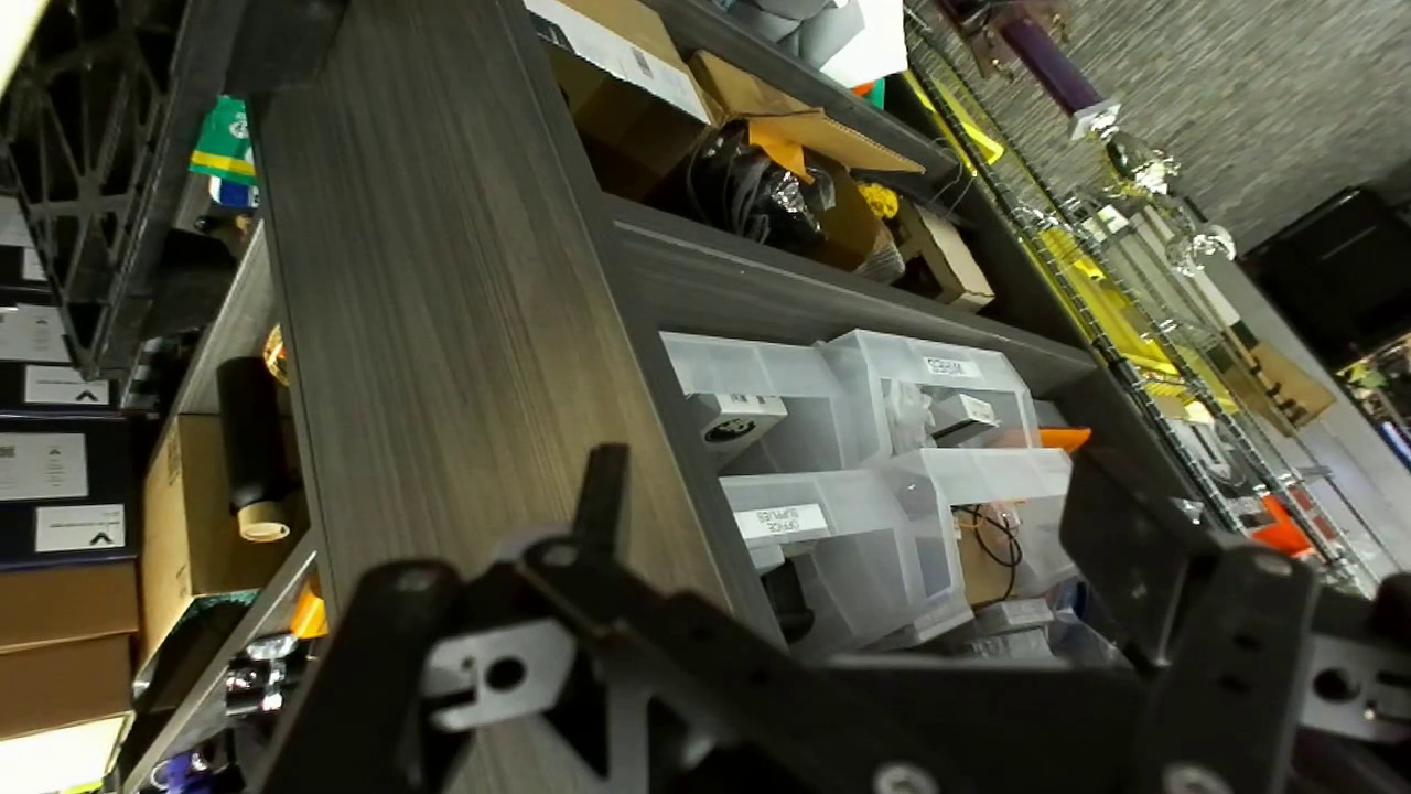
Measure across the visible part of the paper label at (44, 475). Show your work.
Physical size ≈ 9.3 cm
Edge pixels: (44, 433), (44, 499)
Size in pixels = 499 - 433 = 66 px
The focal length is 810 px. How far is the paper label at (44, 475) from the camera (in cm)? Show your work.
Distance from the camera = focal length · physical size / size in pixels = 810 · 9.3 / 66 = 114.1 cm
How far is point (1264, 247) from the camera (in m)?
4.723
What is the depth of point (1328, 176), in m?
4.315
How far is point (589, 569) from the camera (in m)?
0.111
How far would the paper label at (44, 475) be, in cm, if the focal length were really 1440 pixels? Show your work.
Distance from the camera = focal length · physical size / size in pixels = 1440 · 9.3 / 66 = 202.9 cm
